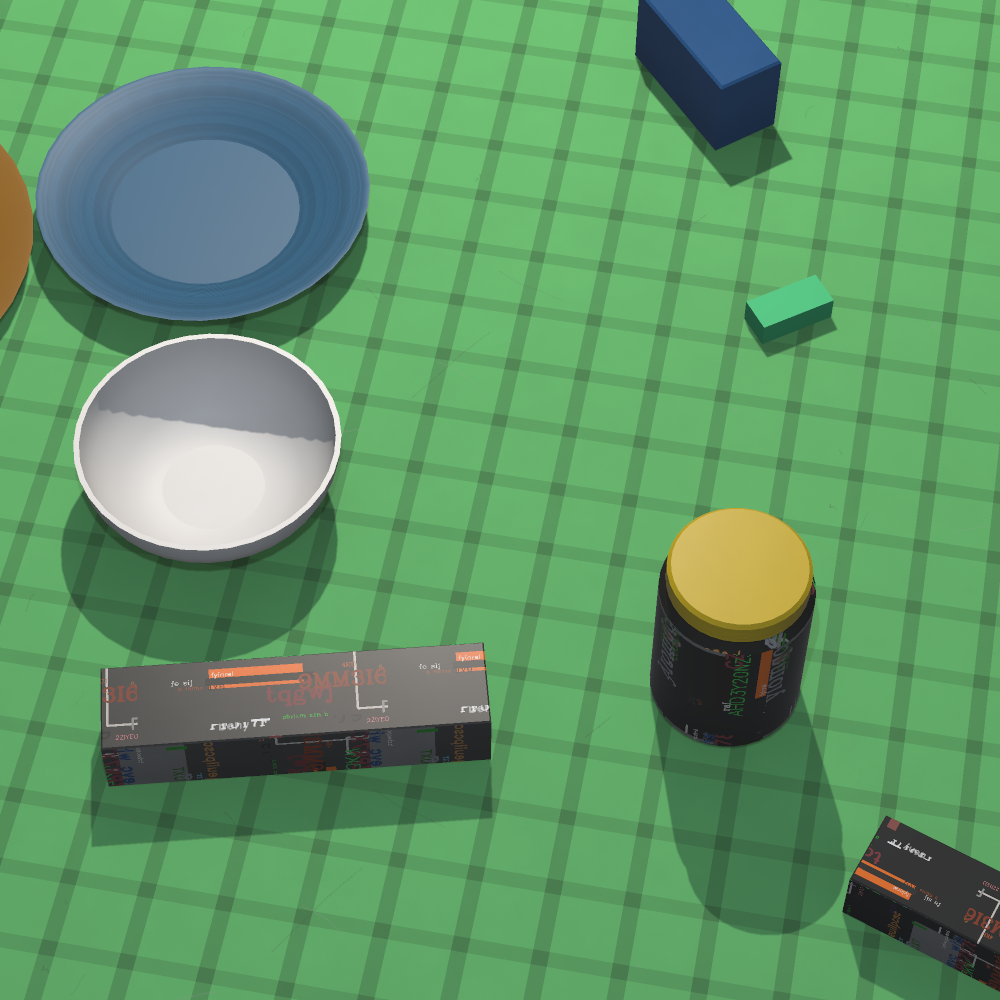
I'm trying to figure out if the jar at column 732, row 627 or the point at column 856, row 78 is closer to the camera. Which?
jar at column 732, row 627
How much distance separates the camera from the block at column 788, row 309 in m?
1.7
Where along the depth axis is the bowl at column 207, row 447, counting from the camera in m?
1.6
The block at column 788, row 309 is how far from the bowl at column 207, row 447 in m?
0.3
